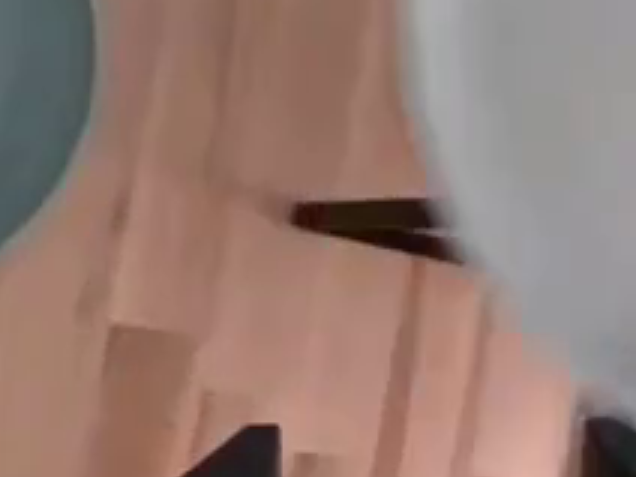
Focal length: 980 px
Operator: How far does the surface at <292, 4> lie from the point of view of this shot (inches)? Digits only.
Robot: 16.7
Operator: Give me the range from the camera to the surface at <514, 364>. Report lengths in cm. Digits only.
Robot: 48.5
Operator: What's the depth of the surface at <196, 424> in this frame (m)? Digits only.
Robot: 0.407
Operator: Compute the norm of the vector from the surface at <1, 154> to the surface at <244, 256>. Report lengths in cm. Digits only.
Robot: 10.7
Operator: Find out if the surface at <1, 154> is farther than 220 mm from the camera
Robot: yes
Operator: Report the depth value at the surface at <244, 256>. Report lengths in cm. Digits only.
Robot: 41.6
